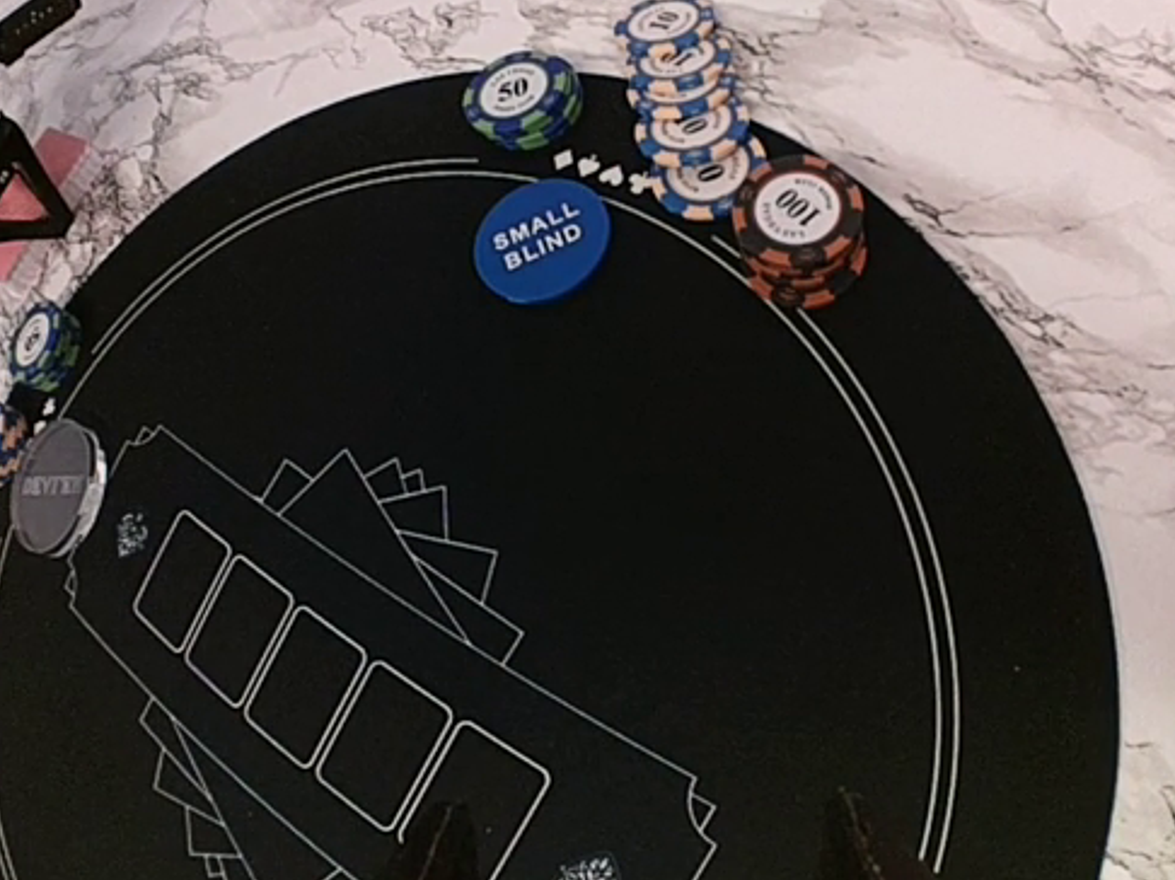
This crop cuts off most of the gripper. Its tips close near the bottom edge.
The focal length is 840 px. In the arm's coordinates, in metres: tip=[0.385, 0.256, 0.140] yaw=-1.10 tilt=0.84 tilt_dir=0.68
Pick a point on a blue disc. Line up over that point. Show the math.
Blue disc: pixel (545, 238)
Spot straight below the gripper: (753, 777)
Error right in the picture: about -0.060 m
Error up in the picture: about 0.172 m
Picture right, in the arm's axes = (cos(yaw), sin(yaw)) = (cos(-1.10), sin(-1.10)) = (0.454, -0.891)
Picture up, in the arm's axes = (-sin(yaw), cos(yaw)) = (0.891, 0.454)
Move = error right * picture right + error up * picture up = -0.060 * (0.454, -0.891) + 0.172 * (0.891, 0.454) = (0.126, 0.132) m
New position = tip + move = (0.385, 0.256) + (0.126, 0.132) = (0.511, 0.388) m
Distance to move = sqrt(0.126^2 + 0.132^2) = 0.182 m
Already lined up (within 0.02 m)? 0.182 >= 0.02, so no
